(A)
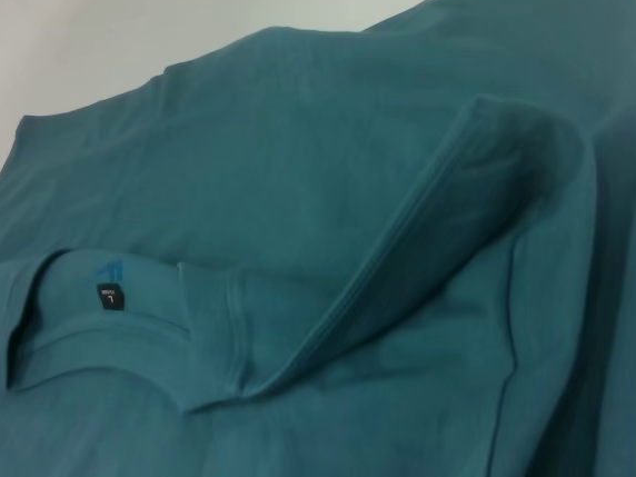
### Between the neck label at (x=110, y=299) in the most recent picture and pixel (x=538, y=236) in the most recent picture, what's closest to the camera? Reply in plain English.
In the depth comparison of the neck label at (x=110, y=299) in the most recent picture and pixel (x=538, y=236) in the most recent picture, the closer one is pixel (x=538, y=236) in the most recent picture.

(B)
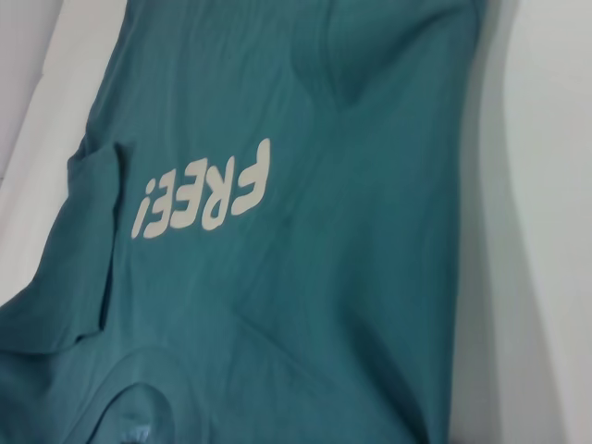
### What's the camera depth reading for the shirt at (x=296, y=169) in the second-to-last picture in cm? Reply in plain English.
The shirt at (x=296, y=169) in the second-to-last picture has a depth from the camera of 39.3 cm.

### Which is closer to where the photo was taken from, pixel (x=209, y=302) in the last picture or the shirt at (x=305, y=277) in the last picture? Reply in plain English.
Of pixel (x=209, y=302) in the last picture and the shirt at (x=305, y=277) in the last picture, nearest the camera position is the shirt at (x=305, y=277) in the last picture.

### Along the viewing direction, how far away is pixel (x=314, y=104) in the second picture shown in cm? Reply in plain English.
Pixel (x=314, y=104) in the second picture shown appears at a camera distance of 33.4 cm.

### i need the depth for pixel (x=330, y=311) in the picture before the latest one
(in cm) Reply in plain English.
Pixel (x=330, y=311) in the picture before the latest one sits 28.8 cm from the camera.

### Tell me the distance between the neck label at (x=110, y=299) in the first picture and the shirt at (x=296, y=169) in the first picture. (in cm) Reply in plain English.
The neck label at (x=110, y=299) in the first picture and the shirt at (x=296, y=169) in the first picture are 13.2 cm apart.

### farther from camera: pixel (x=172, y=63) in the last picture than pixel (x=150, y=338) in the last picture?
yes

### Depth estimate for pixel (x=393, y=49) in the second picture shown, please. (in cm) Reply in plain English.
The distance from the camera to pixel (x=393, y=49) in the second picture shown is 29.4 cm.

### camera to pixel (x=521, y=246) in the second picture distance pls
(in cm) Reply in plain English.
Along the camera's viewing axis, pixel (x=521, y=246) in the second picture is 24.1 cm out.

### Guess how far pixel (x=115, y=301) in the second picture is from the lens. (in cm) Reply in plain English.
The camera is separated from pixel (x=115, y=301) in the second picture by 45.4 cm.

